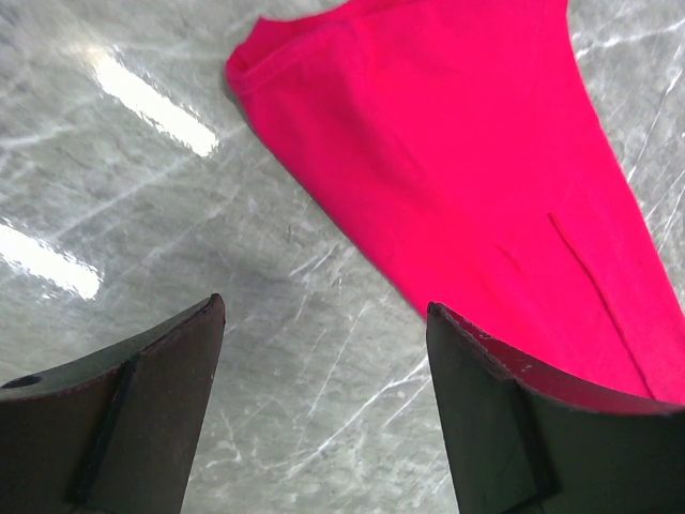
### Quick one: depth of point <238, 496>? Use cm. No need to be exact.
31 cm

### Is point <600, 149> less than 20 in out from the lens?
Yes

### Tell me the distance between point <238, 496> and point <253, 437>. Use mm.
49 mm

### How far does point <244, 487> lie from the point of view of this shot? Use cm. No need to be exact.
31 cm

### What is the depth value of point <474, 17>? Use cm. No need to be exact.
30 cm

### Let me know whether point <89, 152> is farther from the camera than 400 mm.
No

